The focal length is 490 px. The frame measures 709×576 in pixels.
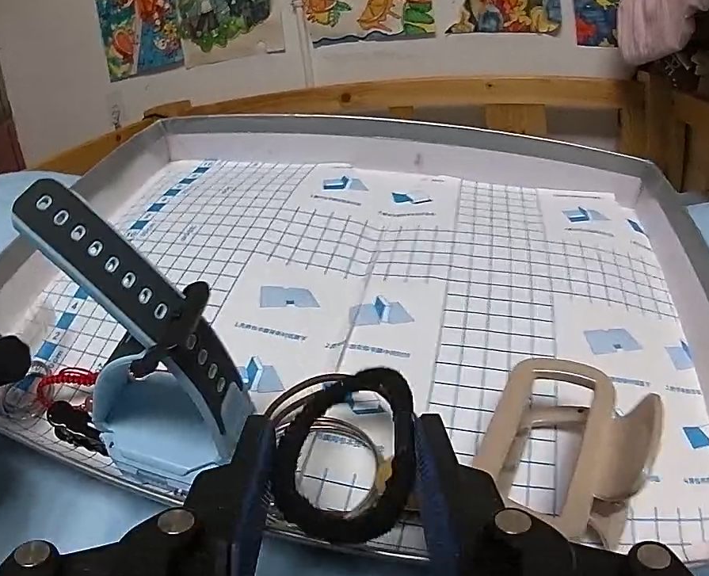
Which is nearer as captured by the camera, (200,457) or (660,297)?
(200,457)

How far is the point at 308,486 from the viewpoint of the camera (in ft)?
0.48

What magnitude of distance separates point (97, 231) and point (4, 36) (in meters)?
1.59

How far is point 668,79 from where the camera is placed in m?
0.68

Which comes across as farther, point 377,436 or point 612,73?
point 612,73

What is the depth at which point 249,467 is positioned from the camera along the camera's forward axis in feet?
0.31

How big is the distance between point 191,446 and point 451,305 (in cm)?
12.4

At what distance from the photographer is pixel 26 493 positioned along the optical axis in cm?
15.5

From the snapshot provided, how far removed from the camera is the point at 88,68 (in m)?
1.07

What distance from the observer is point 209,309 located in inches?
8.33

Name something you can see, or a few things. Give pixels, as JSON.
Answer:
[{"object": "metal ring", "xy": [334, 406]}, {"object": "black hair tie", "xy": [342, 453]}]

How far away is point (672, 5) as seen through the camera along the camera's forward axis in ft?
1.61

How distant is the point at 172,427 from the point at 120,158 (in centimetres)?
23.0

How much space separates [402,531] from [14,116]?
1.65 meters

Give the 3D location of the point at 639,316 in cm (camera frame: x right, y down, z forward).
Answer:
(13.4, 1.2, 20.1)

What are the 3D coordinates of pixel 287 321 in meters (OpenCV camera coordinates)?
(-0.028, 0.014, 0.206)

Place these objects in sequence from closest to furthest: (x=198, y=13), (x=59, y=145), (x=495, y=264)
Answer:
(x=495, y=264)
(x=198, y=13)
(x=59, y=145)

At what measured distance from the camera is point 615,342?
18.9cm
